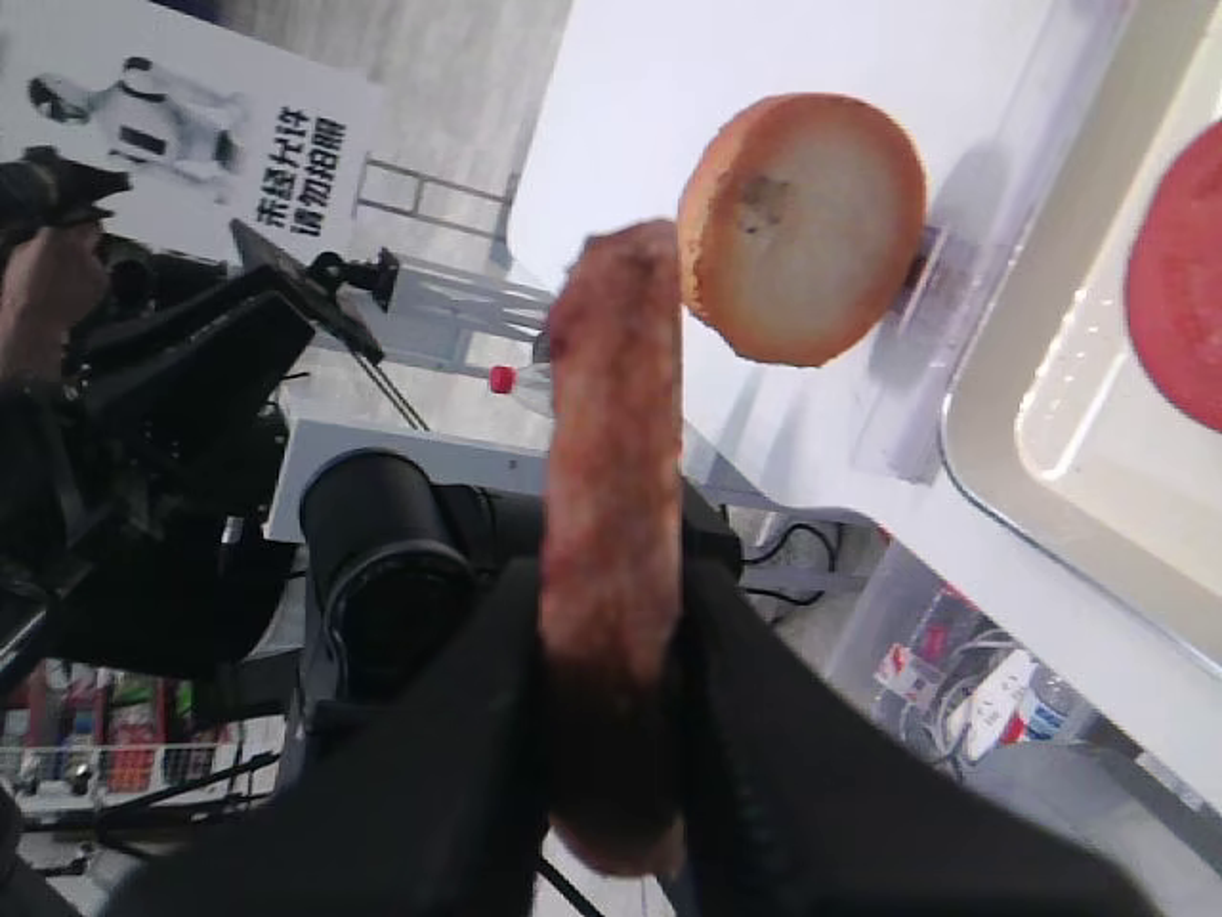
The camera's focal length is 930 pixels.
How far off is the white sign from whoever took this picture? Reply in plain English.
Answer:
Approximately 274.6 cm.
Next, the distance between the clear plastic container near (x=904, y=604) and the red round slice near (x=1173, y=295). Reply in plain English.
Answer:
About 80.2 cm, straight-line.
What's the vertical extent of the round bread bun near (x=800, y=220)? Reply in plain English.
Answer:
It's 10.0 cm tall.
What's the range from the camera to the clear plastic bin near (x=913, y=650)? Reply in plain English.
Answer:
Depth: 96.7 cm.
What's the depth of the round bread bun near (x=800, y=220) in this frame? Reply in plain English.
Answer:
Estimated at 31.5 cm.
